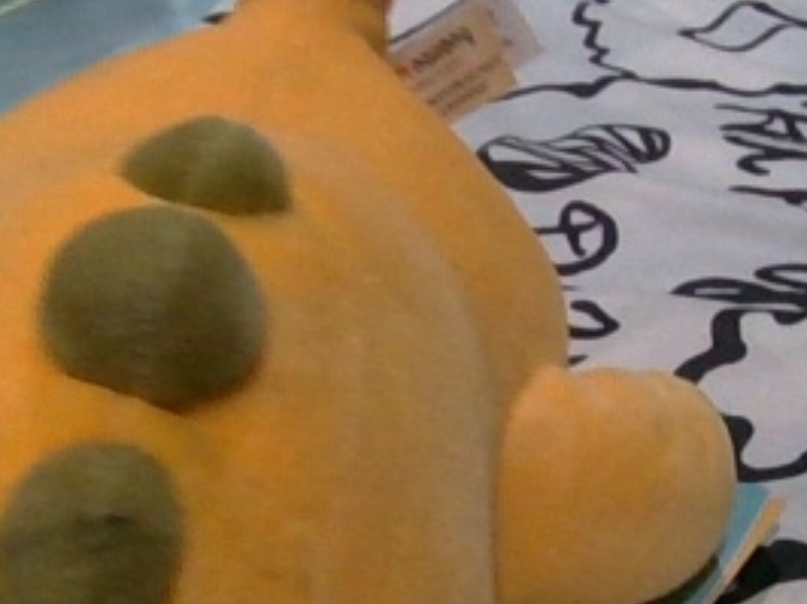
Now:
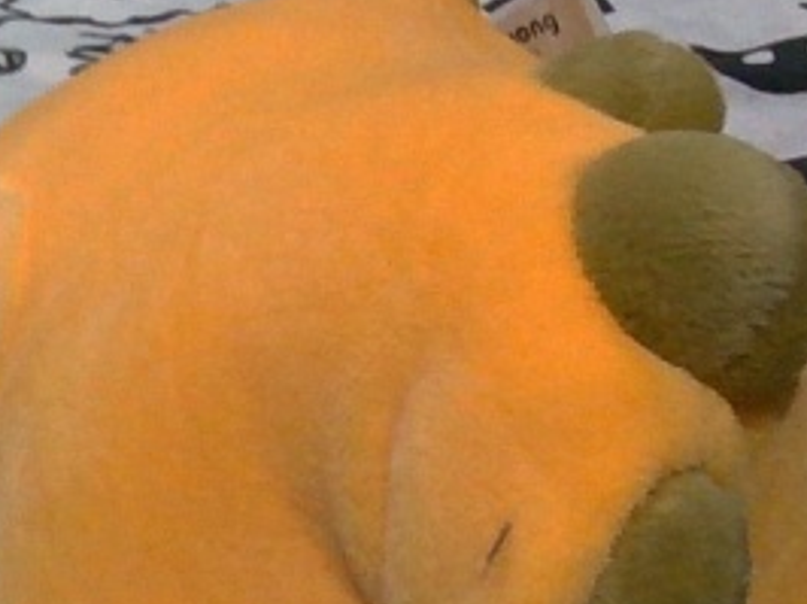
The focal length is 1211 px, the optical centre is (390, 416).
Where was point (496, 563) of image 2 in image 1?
moved
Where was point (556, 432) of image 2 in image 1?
moved
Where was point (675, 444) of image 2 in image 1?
moved
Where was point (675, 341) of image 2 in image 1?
moved
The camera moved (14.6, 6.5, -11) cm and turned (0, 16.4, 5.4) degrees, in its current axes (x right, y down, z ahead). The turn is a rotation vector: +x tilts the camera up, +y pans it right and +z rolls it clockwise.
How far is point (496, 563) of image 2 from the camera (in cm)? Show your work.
Match in image 1: it moved, so can't triangulate
Depth: about 8.2 cm
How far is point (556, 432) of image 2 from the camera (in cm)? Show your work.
Match in image 1: it moved, so can't triangulate
Depth: about 8.2 cm
